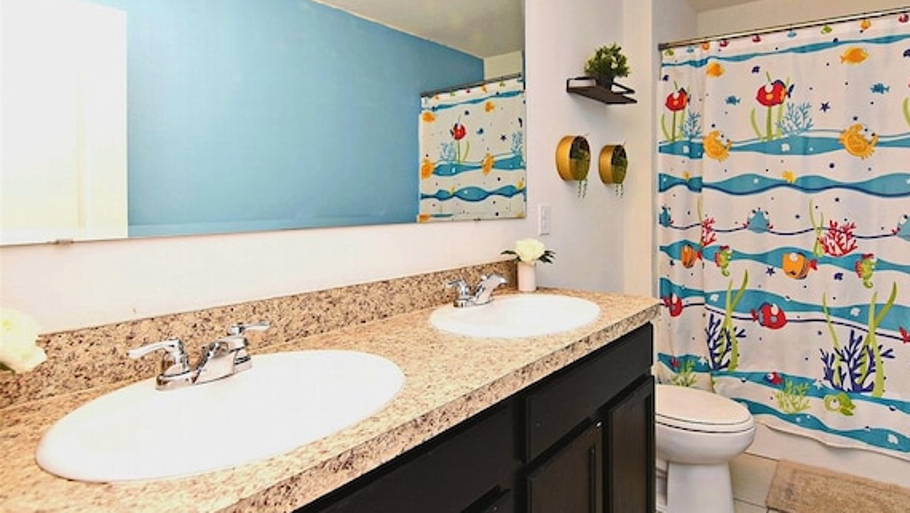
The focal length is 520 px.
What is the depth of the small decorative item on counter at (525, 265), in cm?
172.1
